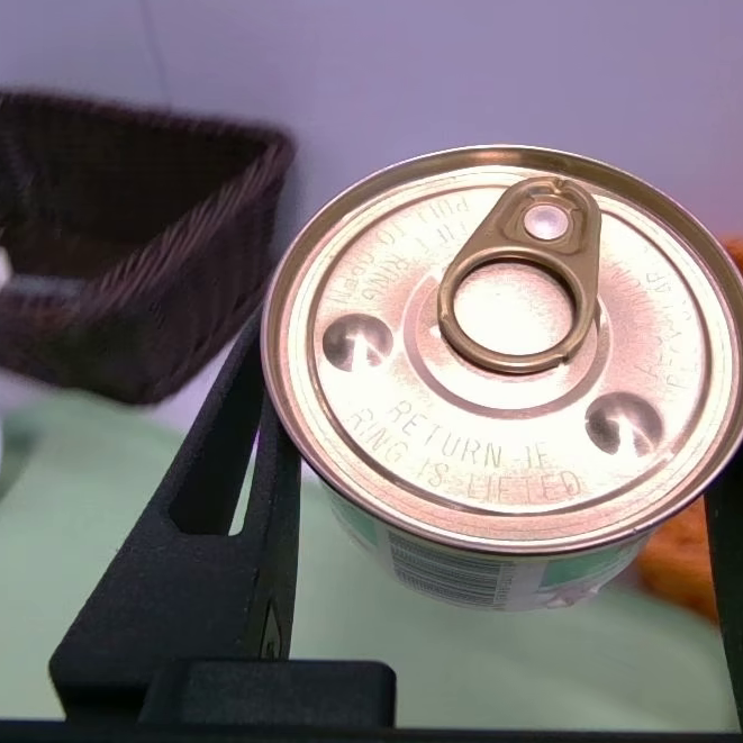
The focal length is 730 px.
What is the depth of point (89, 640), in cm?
7.6
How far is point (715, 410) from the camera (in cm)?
10.0
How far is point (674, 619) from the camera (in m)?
0.308
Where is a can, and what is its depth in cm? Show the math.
Pixel: (514, 334)
Edges: (343, 191), (662, 520)
Size in pixels = sqrt((662 - 343)**2 + (520 - 191)**2) = 458 px
Physical size ~ 6.9 cm
Distance from the camera = focal length * physical size / size in pixels = 730 * 6.9 / 458 = 11.0 cm
